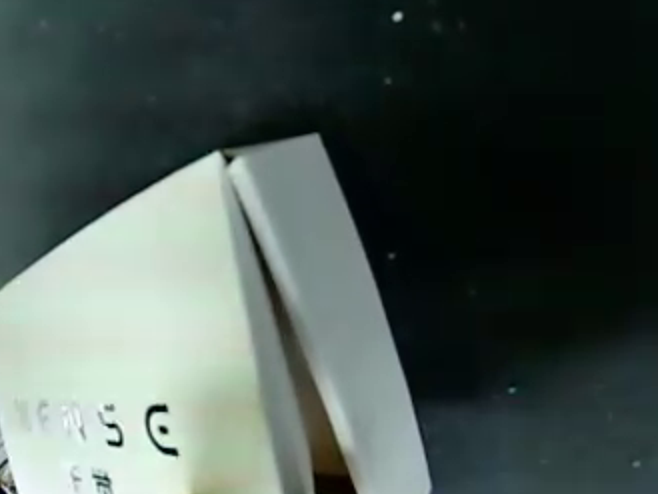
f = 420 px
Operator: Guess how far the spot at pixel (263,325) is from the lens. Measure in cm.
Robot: 8.8
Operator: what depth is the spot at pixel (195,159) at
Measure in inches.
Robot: 5.2
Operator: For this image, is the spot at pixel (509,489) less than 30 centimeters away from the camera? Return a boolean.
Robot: true
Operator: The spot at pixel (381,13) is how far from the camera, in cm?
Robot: 9.4
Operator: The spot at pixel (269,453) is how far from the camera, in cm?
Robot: 8.4
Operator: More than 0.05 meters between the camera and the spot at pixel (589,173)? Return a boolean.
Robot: true
